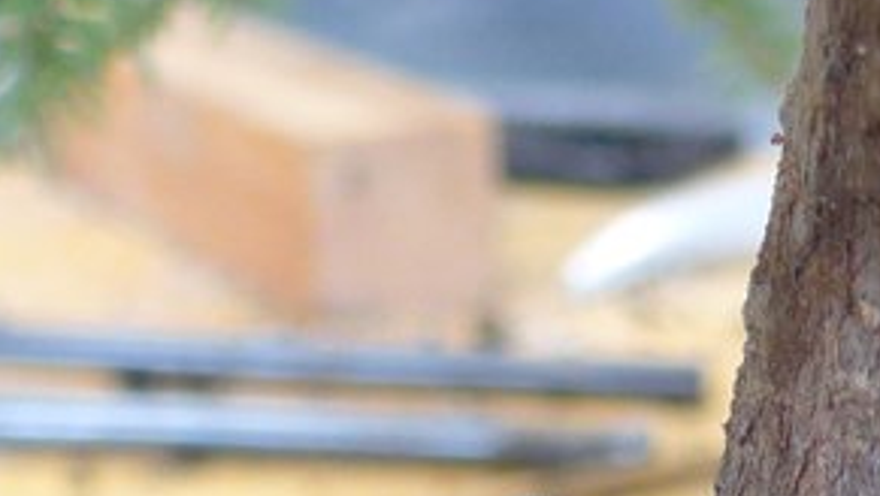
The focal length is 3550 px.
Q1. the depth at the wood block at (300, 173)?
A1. 88.0 centimeters

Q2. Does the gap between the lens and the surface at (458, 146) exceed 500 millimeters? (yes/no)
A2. yes

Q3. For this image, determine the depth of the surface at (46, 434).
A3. 81.5 centimeters

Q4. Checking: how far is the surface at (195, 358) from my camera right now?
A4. 85.4 centimeters

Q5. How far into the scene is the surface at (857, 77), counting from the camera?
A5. 47.0 centimeters

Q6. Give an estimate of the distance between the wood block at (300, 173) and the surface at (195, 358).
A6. 5.9 centimeters

